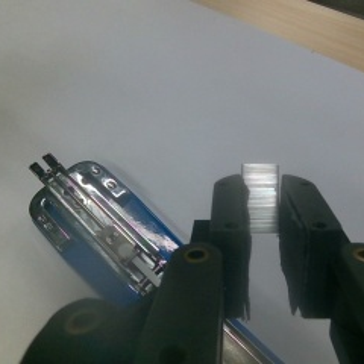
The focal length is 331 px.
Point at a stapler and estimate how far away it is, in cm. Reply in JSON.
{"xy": [93, 220], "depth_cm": 18.6}
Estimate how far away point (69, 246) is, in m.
0.195
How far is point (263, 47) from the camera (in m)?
0.303
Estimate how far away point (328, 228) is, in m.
0.075
